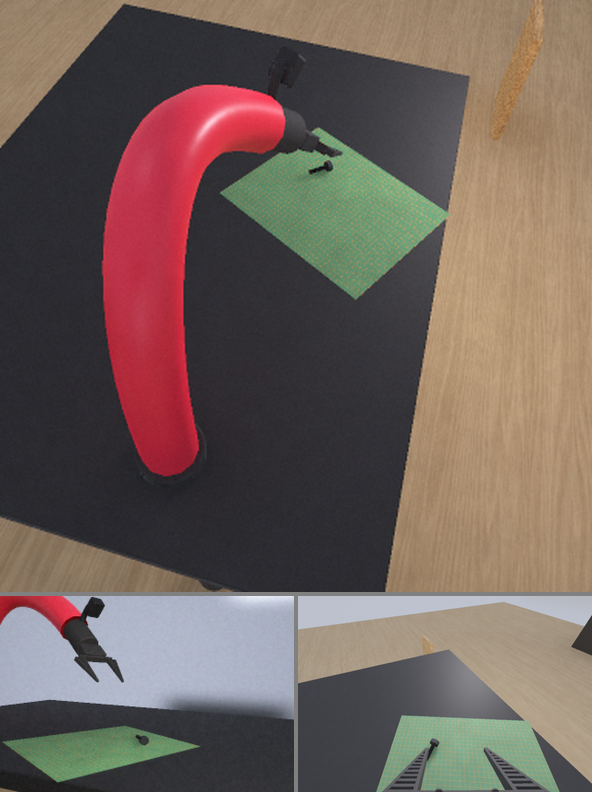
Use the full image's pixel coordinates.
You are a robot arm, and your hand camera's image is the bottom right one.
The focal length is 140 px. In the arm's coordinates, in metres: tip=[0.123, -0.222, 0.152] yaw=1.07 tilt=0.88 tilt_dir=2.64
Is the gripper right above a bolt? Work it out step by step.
Bolt: pixel (433, 744)
Spot straight below the gripper: (452, 781)
Offset right in the picture ≈ -0.035 m
Offset up in the picture ≈ 0.065 m
Picture right, in the arm's axes = (cos(yaw), sin(yaw)) = (cos(1.07), sin(1.07)) = (0.480, 0.877)
Picture up, in the arm's axes = (-sin(yaw), cos(yaw)) = (-0.877, 0.480)
Move = offset right × picture right + offset up × picture up = -0.035 × (0.480, 0.877) + 0.065 × (-0.877, 0.480) = (-0.074, 0.001) m
Goal = tip + move = (0.123, -0.222) + (-0.074, 0.001) = (0.049, -0.221) m
Distance to move = √((-0.074)² + 0.001²) = 0.074 m
Lined up (within 0.02 m)? 0.074 ≥ 0.02, so no
